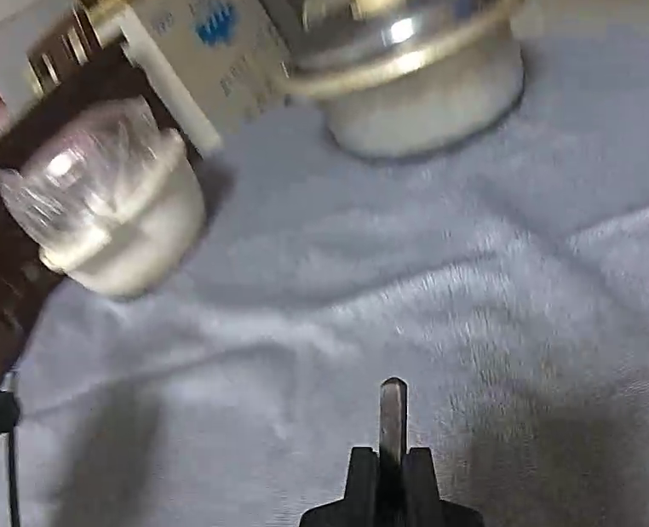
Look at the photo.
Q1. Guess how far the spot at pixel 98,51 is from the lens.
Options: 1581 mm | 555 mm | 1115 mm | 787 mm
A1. 787 mm

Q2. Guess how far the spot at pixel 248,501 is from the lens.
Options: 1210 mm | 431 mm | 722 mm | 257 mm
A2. 257 mm

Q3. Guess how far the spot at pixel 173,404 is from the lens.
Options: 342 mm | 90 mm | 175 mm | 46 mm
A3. 342 mm

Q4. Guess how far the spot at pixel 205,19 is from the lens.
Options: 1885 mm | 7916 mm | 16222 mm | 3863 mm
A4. 1885 mm

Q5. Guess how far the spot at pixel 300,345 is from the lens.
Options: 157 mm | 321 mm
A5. 321 mm

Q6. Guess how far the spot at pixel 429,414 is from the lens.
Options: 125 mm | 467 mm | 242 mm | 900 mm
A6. 242 mm

